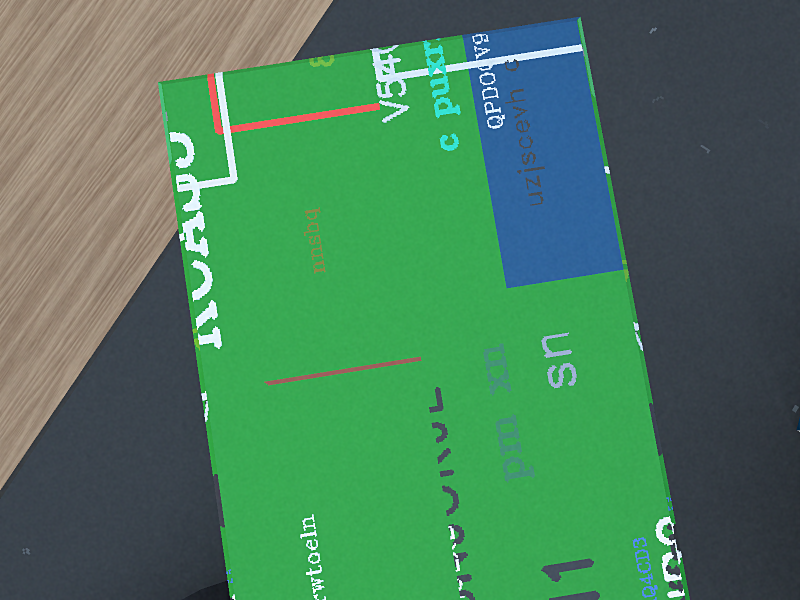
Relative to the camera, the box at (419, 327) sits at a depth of 6.1 in.
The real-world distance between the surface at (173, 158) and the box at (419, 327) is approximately 1.7 in.
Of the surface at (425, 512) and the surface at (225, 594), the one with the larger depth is the surface at (225, 594).
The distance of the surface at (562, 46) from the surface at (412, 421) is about 2.3 in.
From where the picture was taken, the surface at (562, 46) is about 6.3 in away.
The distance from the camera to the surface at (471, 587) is 5.9 in.
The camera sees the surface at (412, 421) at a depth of 6.0 in.
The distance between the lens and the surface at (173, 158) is 6.2 in.
